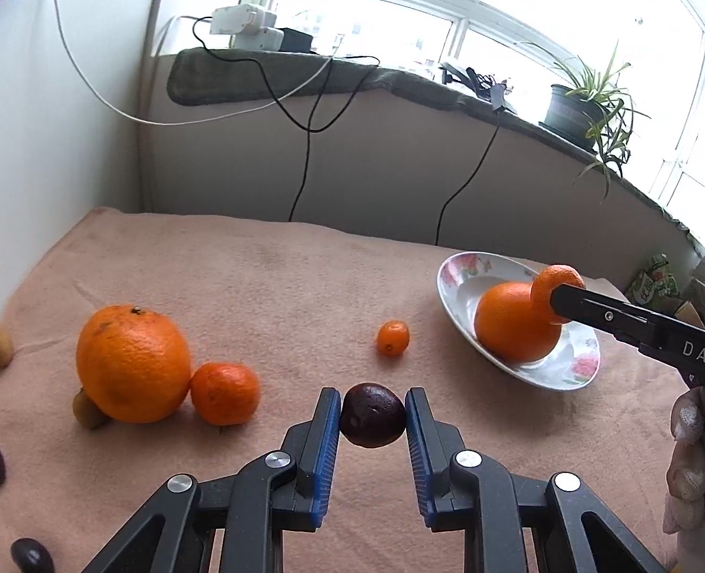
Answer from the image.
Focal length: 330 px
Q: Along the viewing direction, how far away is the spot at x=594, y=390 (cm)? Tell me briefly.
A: The estimated depth of the spot at x=594, y=390 from the camera is 24.7 cm.
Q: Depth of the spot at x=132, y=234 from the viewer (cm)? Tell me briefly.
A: From where the picture was taken, the spot at x=132, y=234 is about 29.2 cm away.
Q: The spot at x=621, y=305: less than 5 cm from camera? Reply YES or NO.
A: NO
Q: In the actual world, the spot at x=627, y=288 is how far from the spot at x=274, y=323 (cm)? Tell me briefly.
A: The Euclidean distance from the spot at x=627, y=288 to the spot at x=274, y=323 measures 98.9 cm.
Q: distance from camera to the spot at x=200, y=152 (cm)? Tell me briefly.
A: From the lens, the spot at x=200, y=152 is about 42.7 cm away.
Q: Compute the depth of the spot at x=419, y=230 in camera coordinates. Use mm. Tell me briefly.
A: In this image, the depth of the spot at x=419, y=230 is roughly 541 mm.
